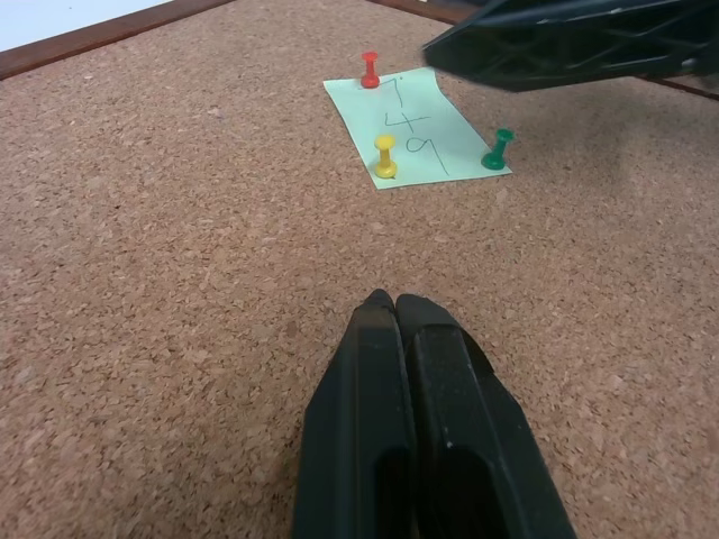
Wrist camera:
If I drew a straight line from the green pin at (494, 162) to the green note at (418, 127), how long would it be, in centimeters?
About 3.5 cm.
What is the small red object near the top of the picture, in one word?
Pushpin
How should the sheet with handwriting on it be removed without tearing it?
Free its corners first, then lift gently.
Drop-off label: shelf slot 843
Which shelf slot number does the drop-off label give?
Slot 843
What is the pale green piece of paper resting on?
The paper is on a brown cork surface.
